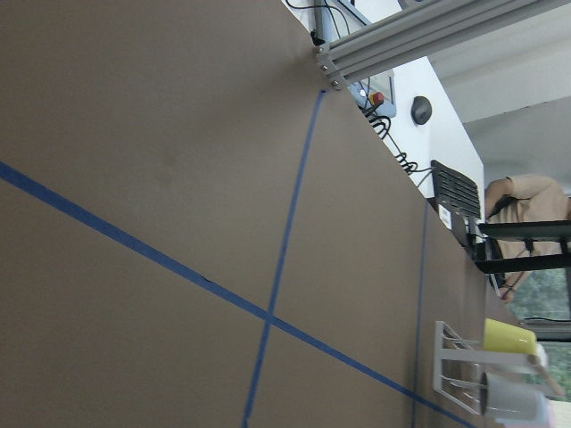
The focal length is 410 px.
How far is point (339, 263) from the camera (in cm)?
58.6
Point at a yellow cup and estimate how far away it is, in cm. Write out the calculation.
Location: (502, 338)
Edge pixels: (509, 352), (512, 325)
Size in pixels = sqrt((512 - 509)**2 + (352 - 325)**2) = 27 px
Physical size ~ 5.2 cm
Depth = focal length * physical size / size in pixels = 410 * 5.2 / 27 = 79.0 cm
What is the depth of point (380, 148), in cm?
74.7
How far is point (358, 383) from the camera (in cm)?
57.6
